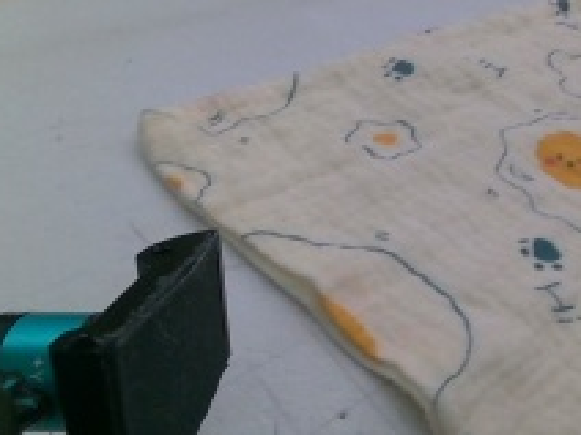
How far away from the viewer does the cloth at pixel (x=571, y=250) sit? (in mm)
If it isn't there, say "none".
roughly 192 mm
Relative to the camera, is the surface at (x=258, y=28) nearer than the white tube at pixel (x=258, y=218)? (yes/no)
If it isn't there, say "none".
none
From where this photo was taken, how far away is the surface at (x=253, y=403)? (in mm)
roughly 153 mm
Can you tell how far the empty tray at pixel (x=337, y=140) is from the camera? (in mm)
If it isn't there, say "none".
none
